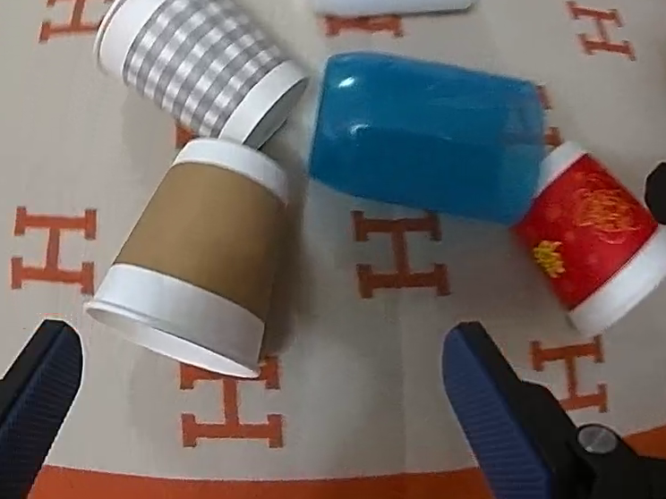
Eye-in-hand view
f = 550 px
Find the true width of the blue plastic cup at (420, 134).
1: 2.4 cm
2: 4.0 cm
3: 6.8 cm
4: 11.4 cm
3: 6.8 cm
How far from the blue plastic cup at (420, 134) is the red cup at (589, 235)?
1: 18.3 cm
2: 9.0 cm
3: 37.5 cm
2: 9.0 cm
